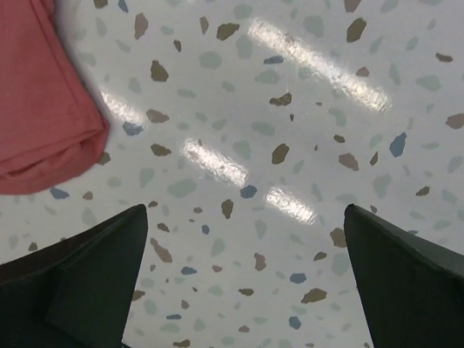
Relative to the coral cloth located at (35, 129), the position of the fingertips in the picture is lower.
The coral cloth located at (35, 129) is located 9.6 in from the end effector's fingertips.
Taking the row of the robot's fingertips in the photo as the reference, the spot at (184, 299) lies below it.
